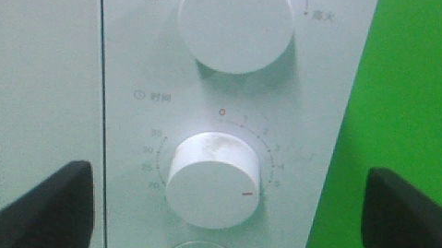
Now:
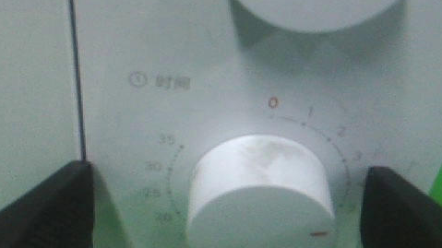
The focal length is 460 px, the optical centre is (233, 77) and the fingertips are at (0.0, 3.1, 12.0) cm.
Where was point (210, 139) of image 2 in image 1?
[184, 134]
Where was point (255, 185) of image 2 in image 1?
[206, 161]
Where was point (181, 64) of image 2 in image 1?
[166, 86]
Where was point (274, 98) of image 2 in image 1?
[223, 109]
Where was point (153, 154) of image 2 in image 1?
[148, 142]
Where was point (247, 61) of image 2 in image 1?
[205, 86]
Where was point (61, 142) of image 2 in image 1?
[90, 132]
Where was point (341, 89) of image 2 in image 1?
[263, 105]
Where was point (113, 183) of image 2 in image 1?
[121, 160]
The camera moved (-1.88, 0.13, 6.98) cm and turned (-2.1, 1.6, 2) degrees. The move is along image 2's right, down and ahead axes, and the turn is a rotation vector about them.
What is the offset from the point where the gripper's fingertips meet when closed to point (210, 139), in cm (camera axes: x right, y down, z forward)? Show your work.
Same point in image 1: (184, 134)
Lens distortion: small
Corrected for the turn = (184, 134) rotated by (2.1, -1.6, -2) degrees = (173, 119)
Parallax in x = 173 - 210 = -37 px
Pixels from centre = 173 - 233 = -60 px
Depth = (focal length · move right - pixels from centre · move ahead) / parallax = (460 · (-1.88) - (-60) · 6.98) / (-37) = (-864.8 - (-418.8)) / (-37) = -446 / (-37) = 12.1 cm
Right of the camera = (x - centre x) · depth / focal length = (210 - 233) · 12.1 / 460 = -0.6 cm
Down from the camera = (y - centre y) · depth / focal length = (139 - 77) · 12.1 / 460 = 1.6 cm
From the fingertips = (right, down, depth) - fingertips = (-0.6, 1.6, 12.1) - (0.0, 3.1, 12.0) = (-0.6, -1.5, 0.1) cm
Is that point where the fingertips would close? maybe
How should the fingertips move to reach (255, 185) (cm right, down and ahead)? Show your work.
Same point in image 1: (206, 161)
Lens distortion: small
Corrected for the turn = (206, 161) rotated by (2.1, -1.6, -2) degrees = (196, 145)
Parallax in x = 196 - 255 = -59 px
Pixels from centre = 196 - 233 = -37 px
Depth = (focal length · move right - pixels from centre · move ahead) / parallax = (460 · (-1.88) - (-37) · 6.98) / (-59) = (-864.8 - (-258.26)) / (-59) = -606.54 / (-59) = 10.3 cm
Right of the camera = (x - centre x) · depth / focal length = (255 - 233) · 10.3 / 460 = 0.5 cm
Down from the camera = (y - centre y) · depth / focal length = (185 - 77) · 10.3 / 460 = 2.4 cm
From the fingertips = (right, down, depth) - fingertips = (0.5, 2.4, 10.3) - (0.0, 3.1, 12.0) = (0.5, -0.7, -1.7) cm
Is that point where the fingertips would close? maybe
